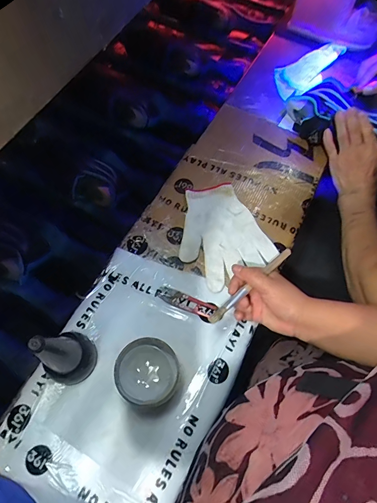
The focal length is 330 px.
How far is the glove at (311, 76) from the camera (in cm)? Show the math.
Edge pixels: (275, 84), (346, 49)
Physical span ≈ 17.2 cm
Span in pixels = sqrt((346 - 275)^2 + (84 - 49)^2) = 79 px
Distance = focal length * physical span / span in pixels = 330 * 17.2 / 79 = 71.8 cm
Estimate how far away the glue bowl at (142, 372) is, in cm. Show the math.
Edge pixels: (146, 337), (146, 407)
Physical span ≈ 9.2 cm
Span in pixels = 407 - 337 = 70 px
Distance = focal length * physical span / span in pixels = 330 * 9.2 / 70 = 43.4 cm
